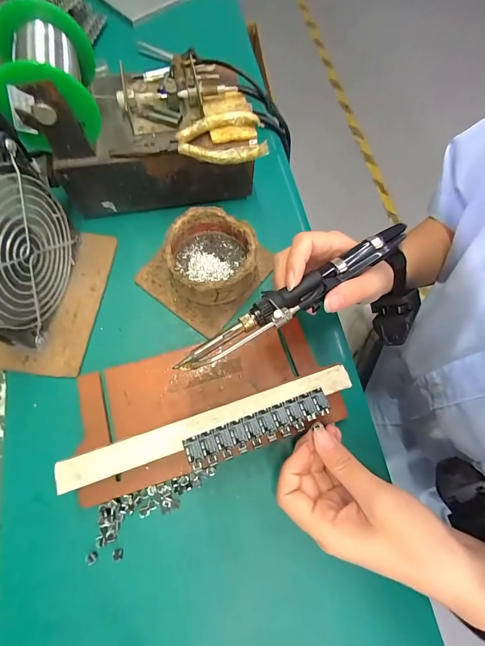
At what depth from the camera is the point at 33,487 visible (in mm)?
251

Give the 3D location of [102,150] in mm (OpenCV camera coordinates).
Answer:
(-119, -147, 274)

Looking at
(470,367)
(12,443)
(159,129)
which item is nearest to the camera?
(470,367)

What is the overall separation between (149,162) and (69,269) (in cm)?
12.4

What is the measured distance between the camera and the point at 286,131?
1.287 ft

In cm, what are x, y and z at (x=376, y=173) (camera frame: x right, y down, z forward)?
(57.1, -63.6, 136.9)

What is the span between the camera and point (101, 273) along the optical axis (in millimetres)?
312

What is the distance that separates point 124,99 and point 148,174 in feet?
0.202

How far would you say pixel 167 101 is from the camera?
11.48 inches

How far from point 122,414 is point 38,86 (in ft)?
0.805

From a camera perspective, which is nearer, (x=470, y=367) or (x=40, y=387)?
(x=470, y=367)

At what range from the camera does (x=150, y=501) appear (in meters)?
0.245

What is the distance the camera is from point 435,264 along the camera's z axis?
34.5 centimetres

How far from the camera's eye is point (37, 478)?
0.254 m

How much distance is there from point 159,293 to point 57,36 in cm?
21.2

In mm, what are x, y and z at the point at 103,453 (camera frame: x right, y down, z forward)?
(-97, 91, 224)

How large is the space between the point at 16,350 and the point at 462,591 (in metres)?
0.360

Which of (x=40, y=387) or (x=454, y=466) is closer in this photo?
(x=454, y=466)

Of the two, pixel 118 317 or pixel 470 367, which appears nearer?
pixel 470 367

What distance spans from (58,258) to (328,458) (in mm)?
275

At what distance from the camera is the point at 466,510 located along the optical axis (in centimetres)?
23.5

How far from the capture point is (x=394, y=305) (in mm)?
308

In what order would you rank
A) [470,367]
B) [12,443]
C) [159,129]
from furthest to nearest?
[159,129], [12,443], [470,367]
